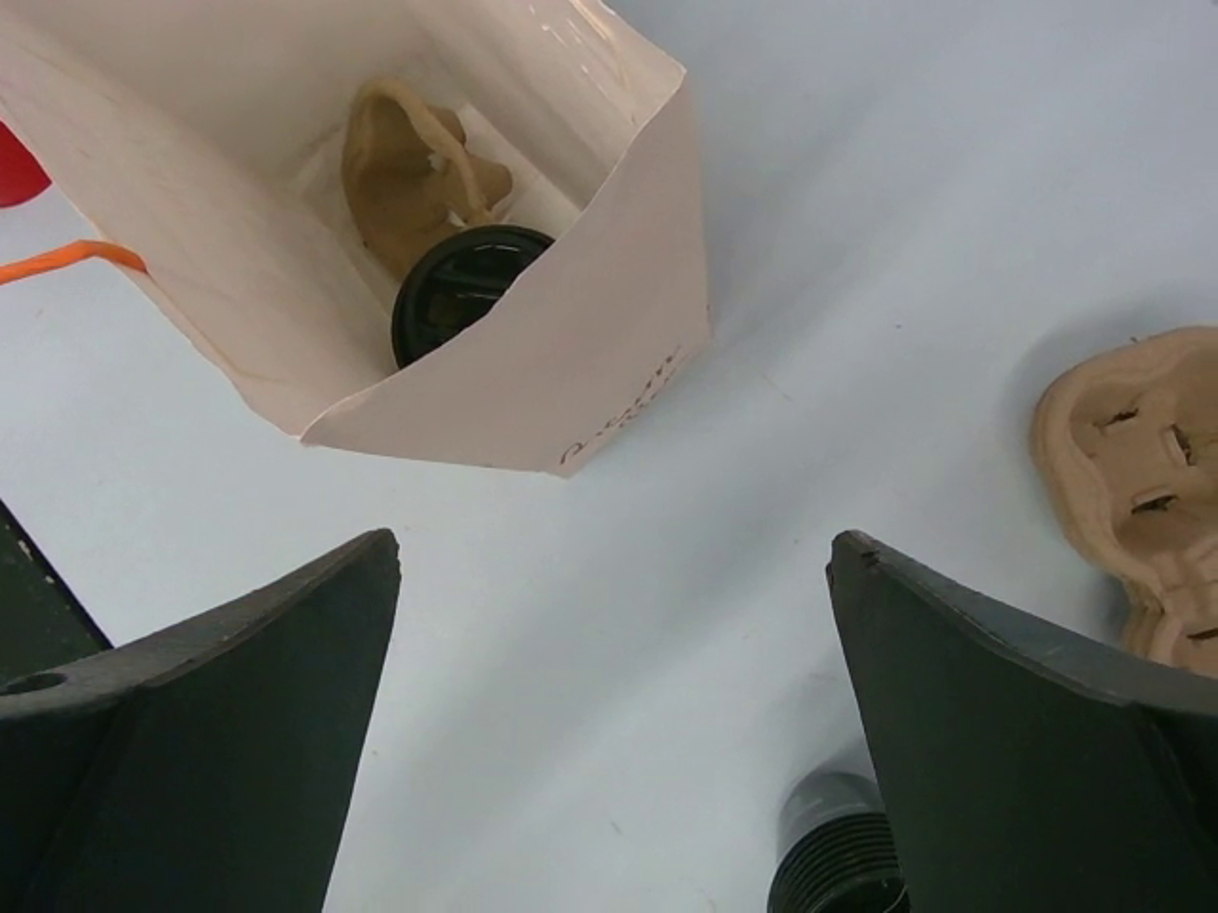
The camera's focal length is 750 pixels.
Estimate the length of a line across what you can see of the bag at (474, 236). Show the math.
Actual size ~ 15.8 cm
Opposite edges: (105, 236), (703, 236)
Apparent size = 703 - 105 = 598 px
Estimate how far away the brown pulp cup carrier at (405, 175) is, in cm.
42.1
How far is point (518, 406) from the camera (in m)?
0.230
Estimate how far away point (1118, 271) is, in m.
0.386
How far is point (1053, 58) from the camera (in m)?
0.399
